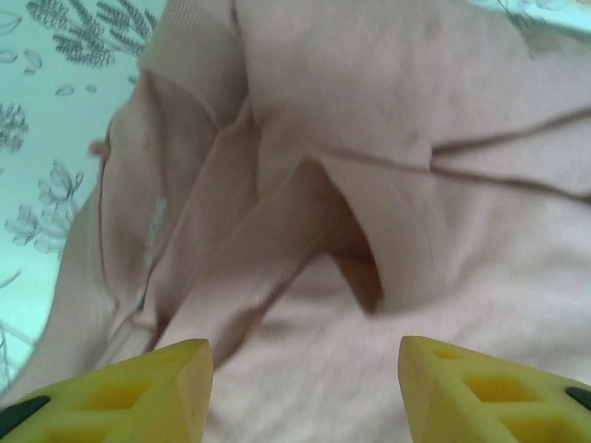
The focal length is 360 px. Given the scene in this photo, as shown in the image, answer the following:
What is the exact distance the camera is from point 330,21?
109mm

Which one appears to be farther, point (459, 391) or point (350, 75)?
point (350, 75)

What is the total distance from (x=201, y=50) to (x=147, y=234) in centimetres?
6.7

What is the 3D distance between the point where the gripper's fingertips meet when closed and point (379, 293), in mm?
46

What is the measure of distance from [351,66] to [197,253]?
82 millimetres

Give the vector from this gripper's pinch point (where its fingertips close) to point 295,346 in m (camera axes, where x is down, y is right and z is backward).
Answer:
(0.013, -0.003, -0.042)

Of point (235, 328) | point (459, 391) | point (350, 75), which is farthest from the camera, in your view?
point (235, 328)

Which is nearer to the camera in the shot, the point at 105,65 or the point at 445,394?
the point at 445,394

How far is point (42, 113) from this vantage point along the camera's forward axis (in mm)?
127

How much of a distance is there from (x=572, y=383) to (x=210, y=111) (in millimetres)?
120

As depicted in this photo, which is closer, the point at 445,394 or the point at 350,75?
the point at 445,394

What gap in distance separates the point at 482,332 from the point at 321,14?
0.125 meters

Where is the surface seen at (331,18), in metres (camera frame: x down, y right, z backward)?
(-0.062, 0.010, -0.109)

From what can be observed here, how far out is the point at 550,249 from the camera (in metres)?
0.126

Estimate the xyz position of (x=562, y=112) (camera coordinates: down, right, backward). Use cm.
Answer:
(-3.5, 8.3, -11.2)

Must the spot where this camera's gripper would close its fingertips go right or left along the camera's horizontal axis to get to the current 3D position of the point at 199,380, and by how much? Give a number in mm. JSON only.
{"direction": "left", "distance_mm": 25}

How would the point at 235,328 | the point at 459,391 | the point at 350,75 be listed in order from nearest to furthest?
the point at 459,391 → the point at 350,75 → the point at 235,328

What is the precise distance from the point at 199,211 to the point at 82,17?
79mm

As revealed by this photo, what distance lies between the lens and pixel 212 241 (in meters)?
0.130

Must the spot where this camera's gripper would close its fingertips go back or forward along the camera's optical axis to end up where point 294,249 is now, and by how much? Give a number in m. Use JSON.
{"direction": "forward", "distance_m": 0.031}

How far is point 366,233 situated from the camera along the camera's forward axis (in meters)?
0.117

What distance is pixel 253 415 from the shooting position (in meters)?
0.148

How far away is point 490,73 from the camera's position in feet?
0.360

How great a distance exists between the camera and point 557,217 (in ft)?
0.407

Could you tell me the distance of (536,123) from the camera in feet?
0.370

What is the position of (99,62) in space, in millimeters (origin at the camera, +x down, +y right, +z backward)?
(-57, -71, -127)

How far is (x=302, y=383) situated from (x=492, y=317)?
0.256ft
